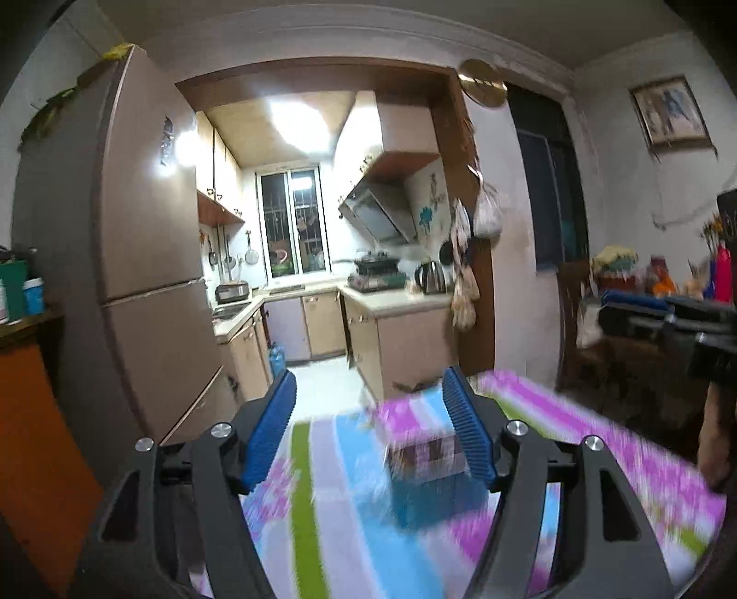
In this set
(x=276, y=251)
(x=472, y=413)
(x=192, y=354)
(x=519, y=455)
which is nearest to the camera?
(x=519, y=455)

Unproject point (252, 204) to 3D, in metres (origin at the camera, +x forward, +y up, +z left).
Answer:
(2.967, 1.179, 1.371)

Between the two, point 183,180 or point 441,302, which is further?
point 441,302

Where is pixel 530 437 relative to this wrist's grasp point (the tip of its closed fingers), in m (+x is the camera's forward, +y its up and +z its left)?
(-0.058, -0.007, -0.051)

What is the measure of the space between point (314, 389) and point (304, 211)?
2.10 m

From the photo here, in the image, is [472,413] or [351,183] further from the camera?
[351,183]

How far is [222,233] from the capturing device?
9.429 ft

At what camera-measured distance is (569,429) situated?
1.423 feet

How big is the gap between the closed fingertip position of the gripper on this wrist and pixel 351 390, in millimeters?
2233

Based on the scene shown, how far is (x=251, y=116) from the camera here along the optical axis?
5.651 feet

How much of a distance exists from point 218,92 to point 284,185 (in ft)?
7.14

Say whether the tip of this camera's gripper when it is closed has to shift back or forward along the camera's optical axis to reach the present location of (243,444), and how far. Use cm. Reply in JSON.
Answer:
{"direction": "back", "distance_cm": 5.5}

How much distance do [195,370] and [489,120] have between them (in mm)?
1796

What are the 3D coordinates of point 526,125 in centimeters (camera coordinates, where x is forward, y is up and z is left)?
(139.5, 120.6, -105.0)

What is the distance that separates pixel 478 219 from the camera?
1246mm

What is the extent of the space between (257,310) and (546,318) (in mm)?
2219

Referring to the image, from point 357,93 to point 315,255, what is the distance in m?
2.07

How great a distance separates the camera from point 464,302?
143.8 cm

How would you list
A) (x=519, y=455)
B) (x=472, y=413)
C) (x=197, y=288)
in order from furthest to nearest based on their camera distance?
(x=197, y=288) → (x=472, y=413) → (x=519, y=455)

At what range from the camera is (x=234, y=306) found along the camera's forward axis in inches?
94.90

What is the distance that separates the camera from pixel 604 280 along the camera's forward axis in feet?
4.95

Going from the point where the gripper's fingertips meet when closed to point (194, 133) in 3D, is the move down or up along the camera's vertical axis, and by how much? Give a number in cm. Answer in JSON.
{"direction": "up", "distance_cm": 70.2}

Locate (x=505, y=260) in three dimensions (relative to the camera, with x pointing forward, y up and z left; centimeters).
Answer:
(136.2, 23.8, -71.8)

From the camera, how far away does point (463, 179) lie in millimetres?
1337

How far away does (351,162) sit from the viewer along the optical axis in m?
2.13

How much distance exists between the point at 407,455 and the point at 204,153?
2.07 metres

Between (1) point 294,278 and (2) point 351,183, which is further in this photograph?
(1) point 294,278
